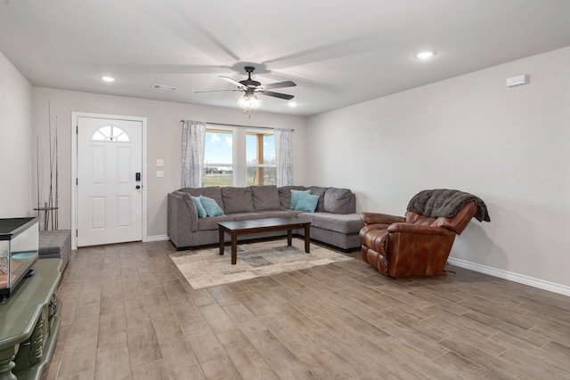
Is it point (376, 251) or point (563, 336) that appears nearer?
point (563, 336)

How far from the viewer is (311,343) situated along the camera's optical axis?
2.22 m

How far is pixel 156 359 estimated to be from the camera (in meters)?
2.01

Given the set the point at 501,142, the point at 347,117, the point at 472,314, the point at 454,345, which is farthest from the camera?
the point at 347,117

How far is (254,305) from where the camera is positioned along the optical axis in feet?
9.33

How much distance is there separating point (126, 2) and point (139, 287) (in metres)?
2.63

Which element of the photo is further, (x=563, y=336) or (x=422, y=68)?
(x=422, y=68)

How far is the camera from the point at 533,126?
11.1 feet

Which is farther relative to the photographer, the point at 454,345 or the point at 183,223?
the point at 183,223

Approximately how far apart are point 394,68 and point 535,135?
170 centimetres

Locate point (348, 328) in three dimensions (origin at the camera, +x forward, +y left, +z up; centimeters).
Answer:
(243, -50, -108)

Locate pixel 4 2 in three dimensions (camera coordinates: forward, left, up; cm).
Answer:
(234, 211, 141)

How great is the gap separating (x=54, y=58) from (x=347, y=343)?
4.15 meters

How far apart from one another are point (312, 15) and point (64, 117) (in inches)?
168

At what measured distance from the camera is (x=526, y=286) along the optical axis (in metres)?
3.42

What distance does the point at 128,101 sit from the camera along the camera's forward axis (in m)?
5.25

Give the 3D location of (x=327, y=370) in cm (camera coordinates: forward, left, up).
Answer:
(191, -26, -111)

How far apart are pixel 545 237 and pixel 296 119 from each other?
4.91m

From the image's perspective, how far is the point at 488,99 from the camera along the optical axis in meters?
3.77

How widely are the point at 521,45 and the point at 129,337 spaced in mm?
4400

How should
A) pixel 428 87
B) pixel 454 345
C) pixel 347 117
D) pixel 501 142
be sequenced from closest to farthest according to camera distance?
pixel 454 345, pixel 501 142, pixel 428 87, pixel 347 117

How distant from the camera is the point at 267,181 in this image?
6.82m

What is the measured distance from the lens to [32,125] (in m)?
4.54
